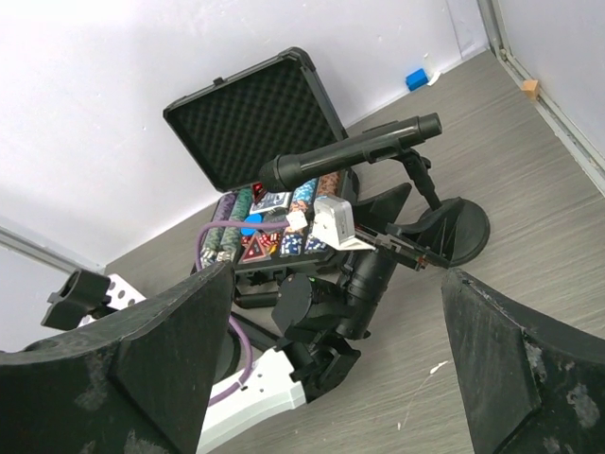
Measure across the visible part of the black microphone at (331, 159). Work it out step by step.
Physical size ~ 23.1 cm
Edge pixels: (260, 180), (441, 127)
Size in pixels = sqrt((441 - 260)**2 + (180 - 127)**2) = 189 px
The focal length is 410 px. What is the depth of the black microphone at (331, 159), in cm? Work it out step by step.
Depth = focal length * physical size / size in pixels = 410 * 23.1 / 189 = 50.1 cm
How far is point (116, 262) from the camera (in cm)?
110.3
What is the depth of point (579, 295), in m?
0.493
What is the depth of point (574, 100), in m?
0.615
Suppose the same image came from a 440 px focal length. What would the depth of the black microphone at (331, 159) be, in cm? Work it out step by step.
Depth = focal length * physical size / size in pixels = 440 * 23.1 / 189 = 53.8 cm
